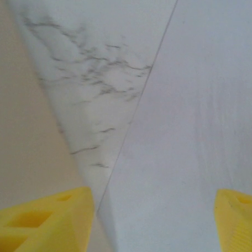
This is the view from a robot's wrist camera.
Q: The plain white sheet at (208, 122) is how far from the camera? Tell me briefly.
A: I'd say 18.0 centimeters.
Q: How far must the arm move sideways so the gripper is aligned with the plain white sheet at (208, 122)? Tell me briefly.
A: Something like 4.4 centimeters to the right.
